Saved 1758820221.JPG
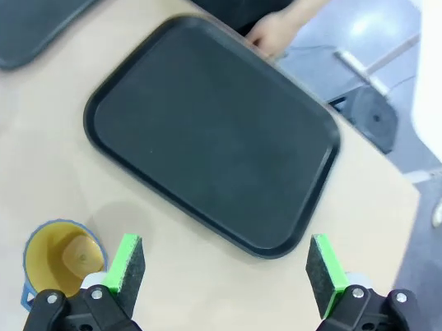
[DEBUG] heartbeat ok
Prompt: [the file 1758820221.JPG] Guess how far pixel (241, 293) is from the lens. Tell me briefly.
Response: Its depth is about 14.6 inches.

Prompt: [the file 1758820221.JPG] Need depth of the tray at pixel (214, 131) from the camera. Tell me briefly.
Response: Approximately 15.8 inches.

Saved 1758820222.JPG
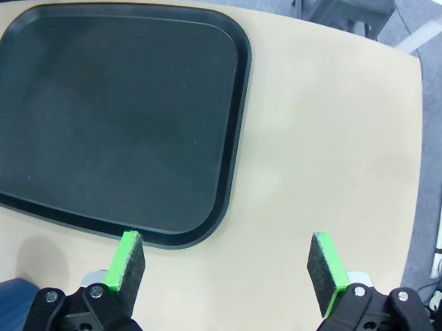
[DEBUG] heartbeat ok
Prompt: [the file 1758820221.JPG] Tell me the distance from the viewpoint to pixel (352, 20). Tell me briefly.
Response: I'd say 68.8 inches.

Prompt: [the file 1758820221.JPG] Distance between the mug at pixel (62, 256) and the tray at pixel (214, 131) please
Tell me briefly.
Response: 10.1 inches

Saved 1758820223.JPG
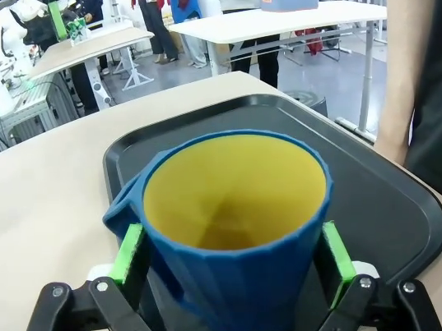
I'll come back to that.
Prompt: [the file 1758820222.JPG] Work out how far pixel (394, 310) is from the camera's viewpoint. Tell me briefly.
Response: I'd say 3.0 inches.

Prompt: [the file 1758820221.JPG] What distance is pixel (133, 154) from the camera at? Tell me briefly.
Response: Its depth is about 14.3 inches.

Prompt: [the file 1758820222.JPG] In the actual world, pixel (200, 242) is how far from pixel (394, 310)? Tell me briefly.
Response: That's roughly 9.2 inches.

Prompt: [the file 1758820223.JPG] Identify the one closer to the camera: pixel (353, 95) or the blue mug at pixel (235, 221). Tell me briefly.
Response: The blue mug at pixel (235, 221) is closer.

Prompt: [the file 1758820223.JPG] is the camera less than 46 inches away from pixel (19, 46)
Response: No.

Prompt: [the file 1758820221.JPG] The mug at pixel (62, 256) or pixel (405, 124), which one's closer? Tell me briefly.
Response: The mug at pixel (62, 256) is nearer the lens.

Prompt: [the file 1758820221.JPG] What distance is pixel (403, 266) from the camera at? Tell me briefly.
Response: Roughly 59.3 inches.

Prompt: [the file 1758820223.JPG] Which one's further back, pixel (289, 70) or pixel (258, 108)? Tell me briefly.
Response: Pixel (289, 70).

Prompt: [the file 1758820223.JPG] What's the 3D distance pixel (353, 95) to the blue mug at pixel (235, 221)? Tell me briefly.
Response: ~101.3 inches

